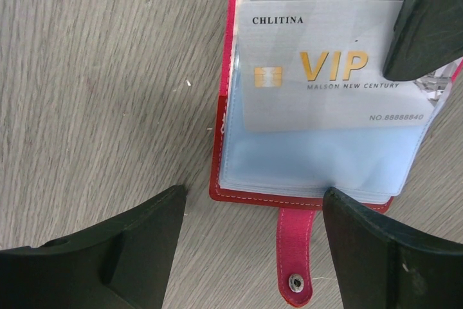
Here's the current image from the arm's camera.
how much to nudge the hand left or right for the small shiny metal snap at [295, 279]
Use inches. Answer: right: 0.9 inches
